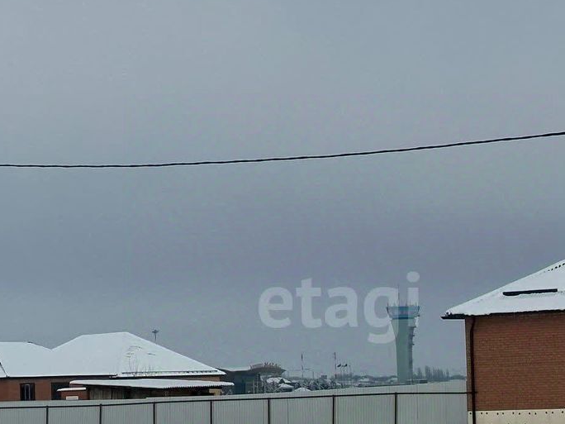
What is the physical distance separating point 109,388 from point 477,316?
25291 mm

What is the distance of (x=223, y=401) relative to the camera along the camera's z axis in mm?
49136

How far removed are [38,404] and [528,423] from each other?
76.4 feet

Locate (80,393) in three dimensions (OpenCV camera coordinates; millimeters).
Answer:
(-12014, 10775, 75023)

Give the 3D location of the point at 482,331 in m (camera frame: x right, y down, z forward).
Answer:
(6.52, 3.87, 40.40)

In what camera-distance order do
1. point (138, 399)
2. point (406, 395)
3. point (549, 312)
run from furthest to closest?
1. point (138, 399)
2. point (406, 395)
3. point (549, 312)

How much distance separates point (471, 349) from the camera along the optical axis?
134ft

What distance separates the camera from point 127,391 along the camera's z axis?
59.4 m

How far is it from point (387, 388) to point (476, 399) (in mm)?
13980

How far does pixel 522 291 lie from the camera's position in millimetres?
40589

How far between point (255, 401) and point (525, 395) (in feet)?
43.4

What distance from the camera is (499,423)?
39.9 m

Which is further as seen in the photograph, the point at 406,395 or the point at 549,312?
the point at 406,395

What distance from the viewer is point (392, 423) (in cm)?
4746

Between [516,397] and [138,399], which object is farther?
[138,399]

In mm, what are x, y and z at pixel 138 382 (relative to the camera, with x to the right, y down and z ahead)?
(-7244, 8564, 63256)

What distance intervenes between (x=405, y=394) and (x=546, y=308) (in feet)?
30.8

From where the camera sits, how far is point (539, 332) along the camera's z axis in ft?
129

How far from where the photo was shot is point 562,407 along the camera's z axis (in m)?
38.8

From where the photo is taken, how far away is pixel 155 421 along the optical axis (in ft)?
163

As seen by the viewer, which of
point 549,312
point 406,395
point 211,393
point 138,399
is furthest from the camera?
point 211,393

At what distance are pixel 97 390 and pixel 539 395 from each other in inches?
1102
